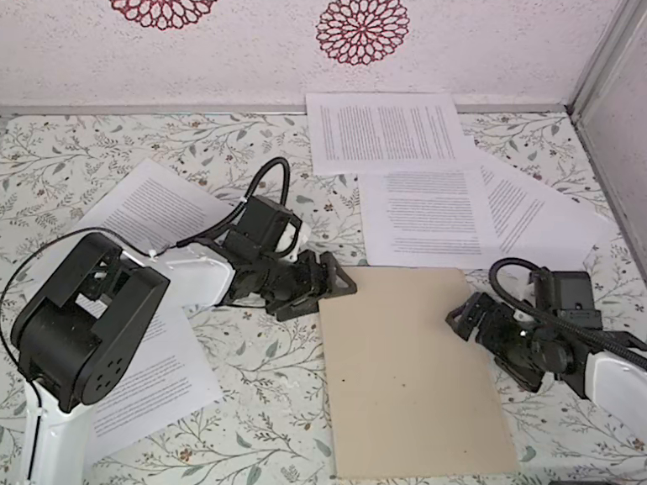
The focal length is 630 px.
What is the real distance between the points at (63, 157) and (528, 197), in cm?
84.7
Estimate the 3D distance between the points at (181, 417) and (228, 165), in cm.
45.7
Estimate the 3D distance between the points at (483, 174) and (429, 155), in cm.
10.1
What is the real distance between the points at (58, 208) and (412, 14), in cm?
71.6
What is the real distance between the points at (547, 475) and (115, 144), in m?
0.867
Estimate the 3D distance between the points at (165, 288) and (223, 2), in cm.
67.8
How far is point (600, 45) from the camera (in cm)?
115.8
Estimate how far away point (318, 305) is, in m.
0.943
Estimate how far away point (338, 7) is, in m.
1.112
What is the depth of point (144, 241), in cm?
104.6
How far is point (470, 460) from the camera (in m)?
0.821
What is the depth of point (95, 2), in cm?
109.0
